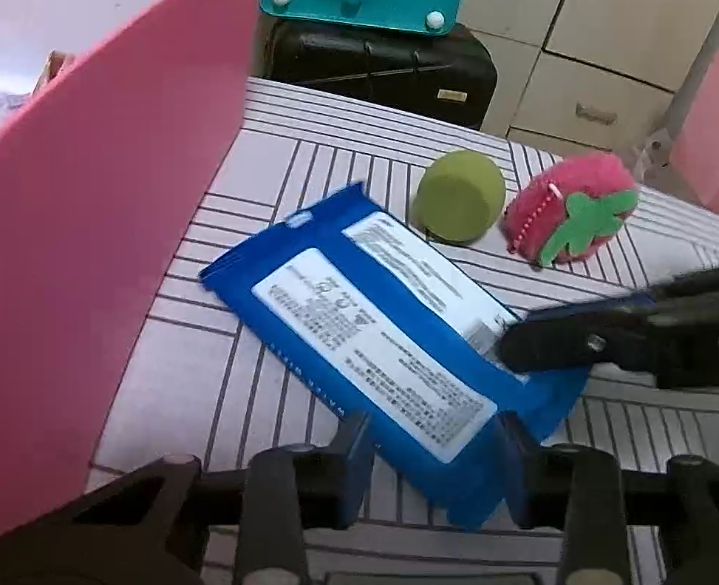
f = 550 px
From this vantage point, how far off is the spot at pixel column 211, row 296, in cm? about 20.3 centimeters
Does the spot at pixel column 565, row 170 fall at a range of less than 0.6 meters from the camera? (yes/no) yes
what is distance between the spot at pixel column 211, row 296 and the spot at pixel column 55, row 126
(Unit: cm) about 11.6 centimeters
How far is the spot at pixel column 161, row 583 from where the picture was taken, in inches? about 2.3 inches
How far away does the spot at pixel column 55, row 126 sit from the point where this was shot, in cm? about 9.2 centimeters
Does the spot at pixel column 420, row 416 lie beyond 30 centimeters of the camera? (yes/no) no
